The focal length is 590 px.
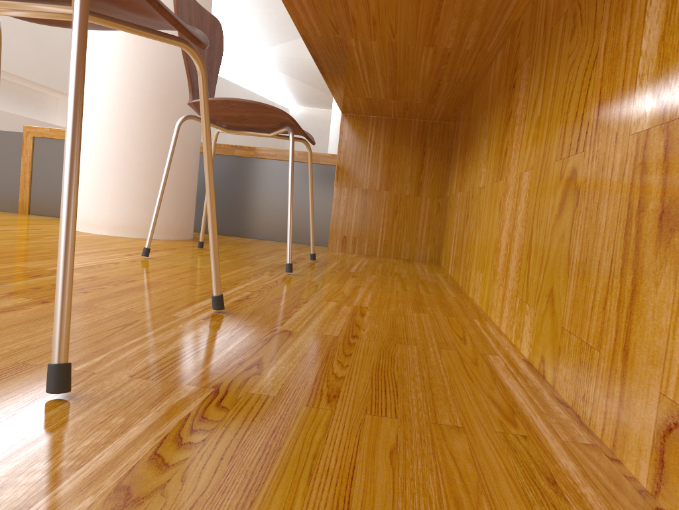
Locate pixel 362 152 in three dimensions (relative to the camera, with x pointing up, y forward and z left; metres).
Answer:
(0.41, 2.34, -0.09)

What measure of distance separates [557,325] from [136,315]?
0.52m

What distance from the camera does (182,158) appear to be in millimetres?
2107

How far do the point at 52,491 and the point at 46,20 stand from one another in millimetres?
629

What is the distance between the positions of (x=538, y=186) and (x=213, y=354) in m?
0.48

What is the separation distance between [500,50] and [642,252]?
97 centimetres

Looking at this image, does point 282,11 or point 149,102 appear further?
point 282,11

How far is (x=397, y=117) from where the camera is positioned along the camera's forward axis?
2320mm

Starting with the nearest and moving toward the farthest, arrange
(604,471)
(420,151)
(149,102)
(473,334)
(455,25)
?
(604,471) → (473,334) → (455,25) → (149,102) → (420,151)

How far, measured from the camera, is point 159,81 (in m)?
2.01

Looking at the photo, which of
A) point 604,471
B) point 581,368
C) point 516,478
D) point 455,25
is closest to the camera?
point 516,478

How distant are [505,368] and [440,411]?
0.68ft

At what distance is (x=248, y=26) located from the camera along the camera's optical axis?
310 inches

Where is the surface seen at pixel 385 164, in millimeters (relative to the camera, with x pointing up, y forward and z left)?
(360, 2336, -183)

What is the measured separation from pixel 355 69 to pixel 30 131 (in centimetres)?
185

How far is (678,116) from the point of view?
0.41m

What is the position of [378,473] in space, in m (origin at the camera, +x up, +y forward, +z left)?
(-0.14, 0.38, -0.03)

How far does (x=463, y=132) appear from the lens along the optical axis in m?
1.95

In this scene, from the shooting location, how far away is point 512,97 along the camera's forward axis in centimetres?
107

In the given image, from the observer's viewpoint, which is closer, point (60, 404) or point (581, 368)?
point (60, 404)

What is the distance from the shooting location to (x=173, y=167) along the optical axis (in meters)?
2.08

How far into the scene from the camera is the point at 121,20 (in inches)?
26.7

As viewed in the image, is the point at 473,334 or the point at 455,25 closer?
the point at 473,334
